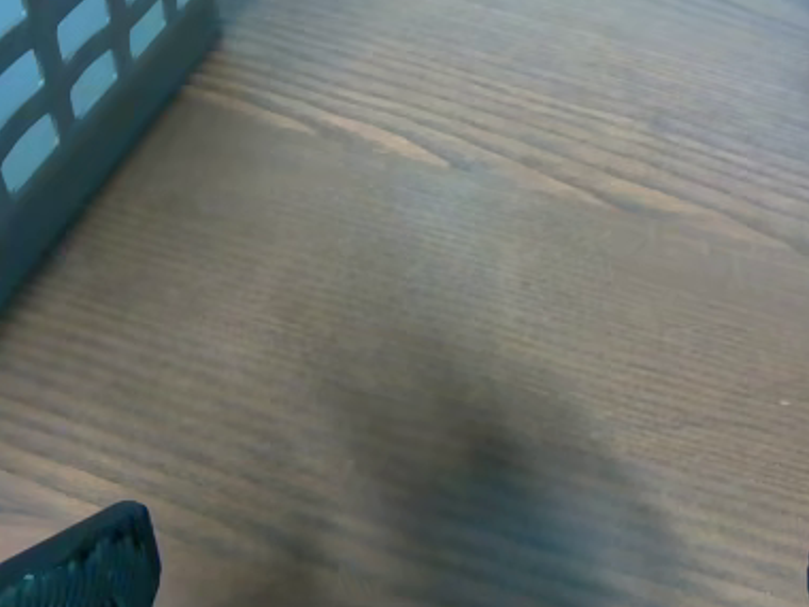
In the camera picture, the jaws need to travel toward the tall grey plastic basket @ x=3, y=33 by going up.
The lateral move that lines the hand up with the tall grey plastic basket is 0.119 m left.
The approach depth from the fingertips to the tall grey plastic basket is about 0.112 m.
